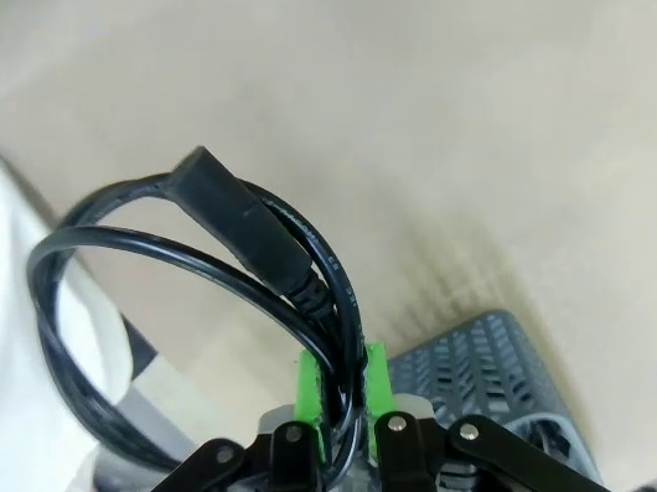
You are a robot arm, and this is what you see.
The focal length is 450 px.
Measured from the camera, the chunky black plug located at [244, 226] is 117 mm away.
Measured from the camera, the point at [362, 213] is 315 mm away.
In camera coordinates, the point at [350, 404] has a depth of 144 mm.
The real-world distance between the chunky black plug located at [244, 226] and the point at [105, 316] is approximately 330 mm.
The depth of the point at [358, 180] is 305 mm.
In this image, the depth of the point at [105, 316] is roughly 381 mm.
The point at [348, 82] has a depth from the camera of 277 mm.
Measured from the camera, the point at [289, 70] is 278 mm away.
